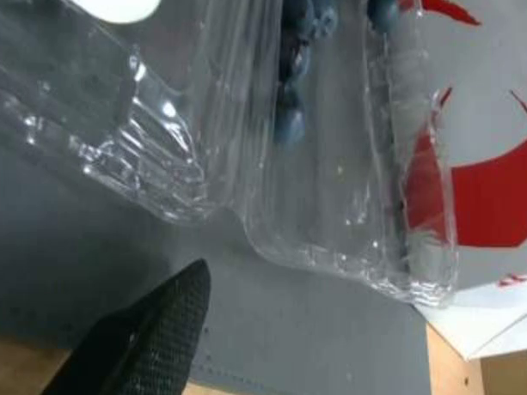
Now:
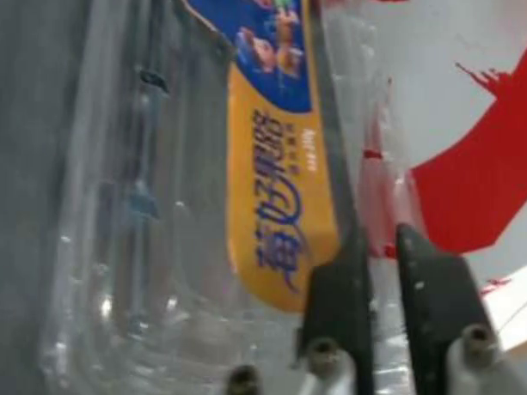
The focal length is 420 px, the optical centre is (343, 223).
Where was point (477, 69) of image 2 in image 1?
out of view
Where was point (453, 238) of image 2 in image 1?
[484, 233]
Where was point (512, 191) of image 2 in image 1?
out of view
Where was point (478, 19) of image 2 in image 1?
out of view
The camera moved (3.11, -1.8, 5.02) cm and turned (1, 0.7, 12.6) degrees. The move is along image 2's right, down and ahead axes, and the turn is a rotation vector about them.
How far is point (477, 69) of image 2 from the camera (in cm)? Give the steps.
Match in image 1: out of view, so can't triangulate
Estimated depth ≈ 25.8 cm
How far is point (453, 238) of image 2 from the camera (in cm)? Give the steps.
Match in image 1: (484, 233)
Lens distortion: small
With the camera's turn undone = (484, 233) rotated by (-1, -0.7, -12.6) degrees = (478, 210)
Parallax in y = 210 - 238 = -28 px
Pixels from centre = 210 - 223 = -13 px
Depth = (focal length * move down - pixels from centre * move ahead) / parallax = (420 * (-1.8) - (-13) * 5.02) / (-28) = (-756 - (-65.26)) / (-28) = -690.74 / (-28) = 24.7 cm
